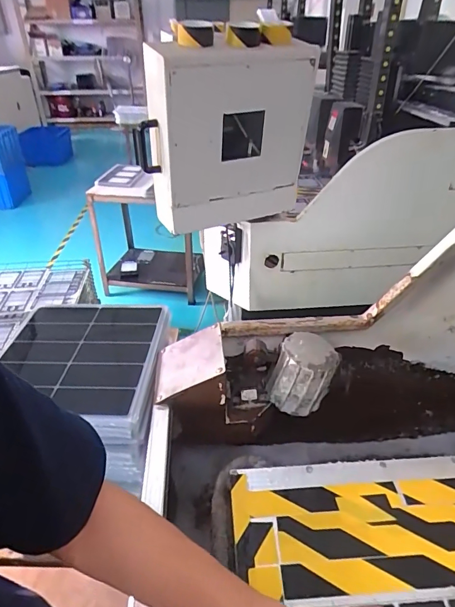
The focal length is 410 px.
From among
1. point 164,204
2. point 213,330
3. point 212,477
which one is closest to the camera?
point 213,330

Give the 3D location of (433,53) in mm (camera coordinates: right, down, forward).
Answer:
(610, -739, 1201)

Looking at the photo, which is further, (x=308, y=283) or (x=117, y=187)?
(x=117, y=187)

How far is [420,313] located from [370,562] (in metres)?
0.423

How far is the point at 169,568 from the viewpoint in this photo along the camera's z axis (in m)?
0.379

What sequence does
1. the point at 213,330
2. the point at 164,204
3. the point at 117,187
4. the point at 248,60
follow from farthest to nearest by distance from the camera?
the point at 117,187, the point at 164,204, the point at 248,60, the point at 213,330

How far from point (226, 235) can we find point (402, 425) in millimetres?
788

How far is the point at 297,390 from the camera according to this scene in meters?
0.688

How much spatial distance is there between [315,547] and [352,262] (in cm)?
99.1

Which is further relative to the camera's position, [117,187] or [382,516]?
[117,187]

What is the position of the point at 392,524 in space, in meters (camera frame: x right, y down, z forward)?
(0.229, 0.307, 0.564)

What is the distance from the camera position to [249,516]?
57.6 cm

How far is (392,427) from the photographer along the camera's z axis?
0.936 metres

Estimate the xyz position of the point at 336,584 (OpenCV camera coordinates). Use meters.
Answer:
(0.135, 0.348, 0.504)

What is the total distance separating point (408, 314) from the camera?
0.749 metres

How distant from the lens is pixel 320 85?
2.144 m

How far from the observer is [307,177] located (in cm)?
211.3

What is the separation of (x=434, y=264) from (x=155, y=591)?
605 millimetres

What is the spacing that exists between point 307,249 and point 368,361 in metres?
0.618

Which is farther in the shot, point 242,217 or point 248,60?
point 242,217

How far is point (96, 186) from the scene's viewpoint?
2602 mm

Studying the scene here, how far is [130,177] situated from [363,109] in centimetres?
167.3

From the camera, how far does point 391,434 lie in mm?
946
